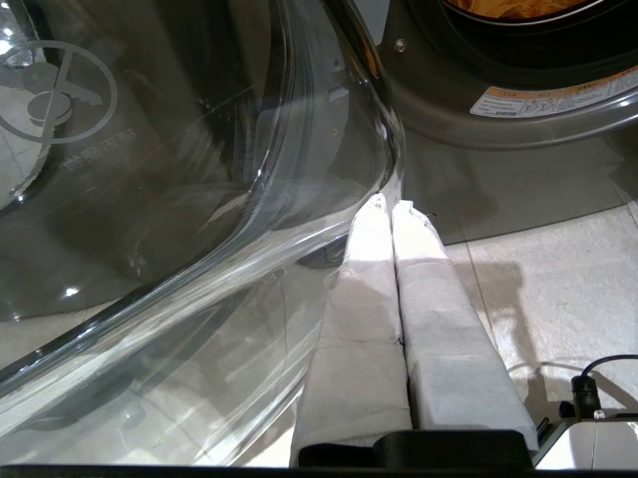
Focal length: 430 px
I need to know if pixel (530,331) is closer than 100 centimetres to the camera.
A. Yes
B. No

A. Yes

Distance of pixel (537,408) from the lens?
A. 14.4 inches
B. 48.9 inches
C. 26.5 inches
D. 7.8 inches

C. 26.5 inches

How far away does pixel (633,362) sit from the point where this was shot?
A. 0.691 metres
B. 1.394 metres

A. 0.691 metres

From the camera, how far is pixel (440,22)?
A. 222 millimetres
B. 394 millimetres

B. 394 millimetres

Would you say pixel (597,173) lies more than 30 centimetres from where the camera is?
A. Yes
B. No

A. Yes

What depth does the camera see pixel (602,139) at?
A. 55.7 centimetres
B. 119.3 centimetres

A. 55.7 centimetres

